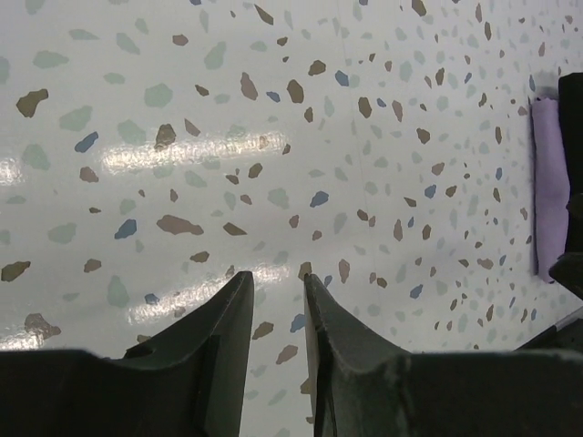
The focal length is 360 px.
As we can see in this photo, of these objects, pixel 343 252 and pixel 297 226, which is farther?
pixel 343 252

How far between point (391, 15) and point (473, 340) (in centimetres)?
35.5

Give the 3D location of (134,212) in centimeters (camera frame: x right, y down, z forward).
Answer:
(-10.5, -0.6, 22.8)

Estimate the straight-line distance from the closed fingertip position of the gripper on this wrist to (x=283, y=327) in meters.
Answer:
0.147

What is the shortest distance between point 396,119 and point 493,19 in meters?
0.205

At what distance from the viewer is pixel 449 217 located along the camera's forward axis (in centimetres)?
37.8

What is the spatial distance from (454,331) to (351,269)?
0.161 m

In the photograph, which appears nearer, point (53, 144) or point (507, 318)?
point (53, 144)

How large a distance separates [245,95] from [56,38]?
11.8 centimetres

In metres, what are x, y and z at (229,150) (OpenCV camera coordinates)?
(-0.050, -0.052, 0.258)

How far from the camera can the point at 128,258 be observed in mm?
227

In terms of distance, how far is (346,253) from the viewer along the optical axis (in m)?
0.312

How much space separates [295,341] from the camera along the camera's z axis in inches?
11.35

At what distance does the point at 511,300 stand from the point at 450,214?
15.8 cm

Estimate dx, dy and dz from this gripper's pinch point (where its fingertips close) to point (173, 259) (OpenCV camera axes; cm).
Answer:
(-7.6, 0.1, 9.3)

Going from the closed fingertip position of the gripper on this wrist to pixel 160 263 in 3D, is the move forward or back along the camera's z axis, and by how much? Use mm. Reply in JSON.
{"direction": "forward", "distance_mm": 89}

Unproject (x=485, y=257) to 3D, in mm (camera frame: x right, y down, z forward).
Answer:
(219, 41, 409)

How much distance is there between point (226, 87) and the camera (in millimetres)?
256

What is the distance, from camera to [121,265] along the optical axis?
22.5 centimetres

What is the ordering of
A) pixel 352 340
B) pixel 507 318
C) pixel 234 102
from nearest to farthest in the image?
pixel 352 340 → pixel 234 102 → pixel 507 318

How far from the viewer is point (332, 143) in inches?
11.91

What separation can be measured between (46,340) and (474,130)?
0.430 meters

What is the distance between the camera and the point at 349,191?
0.312 meters

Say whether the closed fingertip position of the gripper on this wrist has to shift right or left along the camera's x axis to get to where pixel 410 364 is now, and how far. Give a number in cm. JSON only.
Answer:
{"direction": "right", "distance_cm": 1.9}

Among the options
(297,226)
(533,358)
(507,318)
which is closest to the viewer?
(533,358)

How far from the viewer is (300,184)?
0.944 ft

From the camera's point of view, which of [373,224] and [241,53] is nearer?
[241,53]
